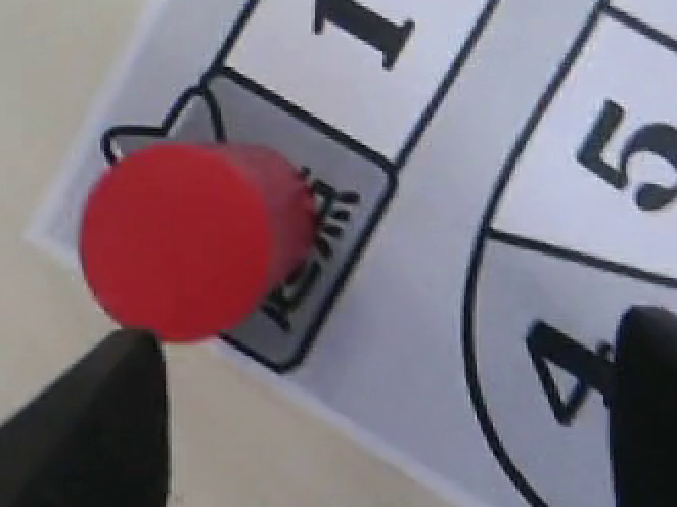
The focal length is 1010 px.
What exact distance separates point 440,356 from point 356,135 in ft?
0.17

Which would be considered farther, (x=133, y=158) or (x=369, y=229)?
(x=369, y=229)

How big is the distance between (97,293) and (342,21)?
0.278 ft

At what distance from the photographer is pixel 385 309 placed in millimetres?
227

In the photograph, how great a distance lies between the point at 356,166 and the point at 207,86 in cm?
3.8

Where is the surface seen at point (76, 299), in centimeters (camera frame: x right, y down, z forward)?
(-6.0, 1.0, 23.4)

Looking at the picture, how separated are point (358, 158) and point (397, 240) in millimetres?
20

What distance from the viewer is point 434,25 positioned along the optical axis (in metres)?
0.22

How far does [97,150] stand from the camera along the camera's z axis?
0.23 metres

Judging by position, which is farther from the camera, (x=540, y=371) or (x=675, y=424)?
(x=540, y=371)

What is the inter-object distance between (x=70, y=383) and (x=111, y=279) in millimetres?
75

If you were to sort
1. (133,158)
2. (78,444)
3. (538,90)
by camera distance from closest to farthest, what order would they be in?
(78,444) → (133,158) → (538,90)

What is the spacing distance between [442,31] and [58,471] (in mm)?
154

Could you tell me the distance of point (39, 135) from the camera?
23.0 cm

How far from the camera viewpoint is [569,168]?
0.22 metres

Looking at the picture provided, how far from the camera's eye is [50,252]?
0.23 meters

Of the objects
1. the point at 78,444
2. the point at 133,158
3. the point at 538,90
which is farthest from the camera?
the point at 538,90

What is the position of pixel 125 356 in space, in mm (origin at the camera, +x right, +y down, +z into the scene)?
(-22, 11, 107)

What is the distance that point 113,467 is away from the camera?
0.10 metres

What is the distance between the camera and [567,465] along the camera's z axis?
22.6 centimetres

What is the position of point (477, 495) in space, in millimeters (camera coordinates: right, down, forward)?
(31, 53, 229)

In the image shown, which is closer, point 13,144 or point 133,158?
point 133,158

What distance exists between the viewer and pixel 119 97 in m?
0.23
